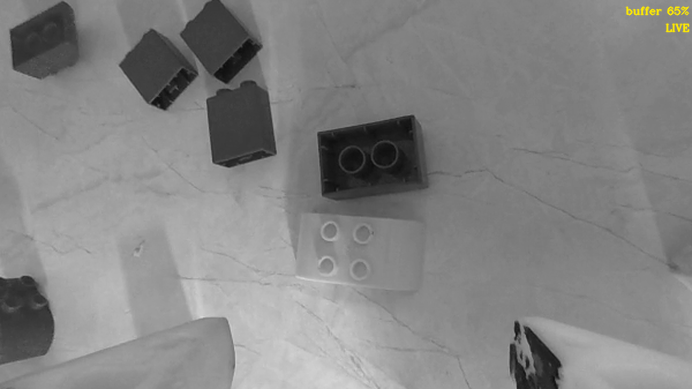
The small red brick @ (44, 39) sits 313 millimeters from the gripper's fingertips.
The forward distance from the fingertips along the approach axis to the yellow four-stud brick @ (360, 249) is 102 millimeters.
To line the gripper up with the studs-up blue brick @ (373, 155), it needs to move 2 millimeters to the right.
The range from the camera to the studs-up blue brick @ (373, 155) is 211 millimeters.
